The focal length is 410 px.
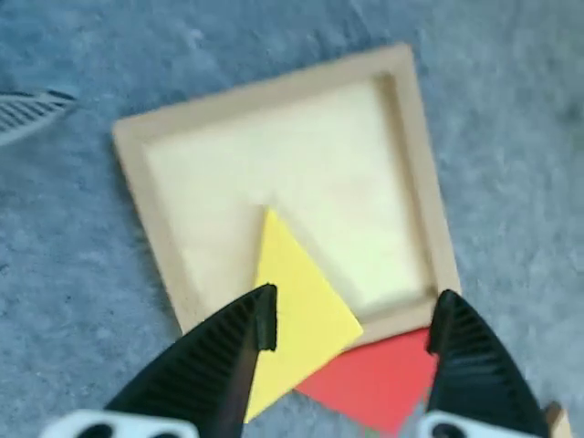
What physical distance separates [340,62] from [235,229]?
80 mm

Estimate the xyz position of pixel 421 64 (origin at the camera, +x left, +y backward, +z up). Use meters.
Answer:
(-0.049, -0.174, 0.065)

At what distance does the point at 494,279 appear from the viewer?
193mm

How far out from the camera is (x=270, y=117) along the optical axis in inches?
6.59

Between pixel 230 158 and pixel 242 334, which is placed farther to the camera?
pixel 230 158

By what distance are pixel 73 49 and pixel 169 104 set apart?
0.040 meters

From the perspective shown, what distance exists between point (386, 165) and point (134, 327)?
0.128 meters

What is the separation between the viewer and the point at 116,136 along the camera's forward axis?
0.158 metres

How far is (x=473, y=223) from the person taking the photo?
18.7 cm

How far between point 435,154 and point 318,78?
0.061 meters

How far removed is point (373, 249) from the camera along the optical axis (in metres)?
0.182

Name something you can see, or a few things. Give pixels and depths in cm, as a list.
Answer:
- yellow triangle (297, 309): 17.7 cm
- tray (264, 90): 16.1 cm

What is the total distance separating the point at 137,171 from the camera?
0.525 feet

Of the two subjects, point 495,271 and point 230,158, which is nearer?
point 230,158

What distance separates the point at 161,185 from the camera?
0.539ft

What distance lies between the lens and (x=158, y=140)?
16.2cm

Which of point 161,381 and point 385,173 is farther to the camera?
point 385,173

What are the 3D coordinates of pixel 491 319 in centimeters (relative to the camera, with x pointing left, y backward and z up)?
(-8.9, -19.6, -4.8)
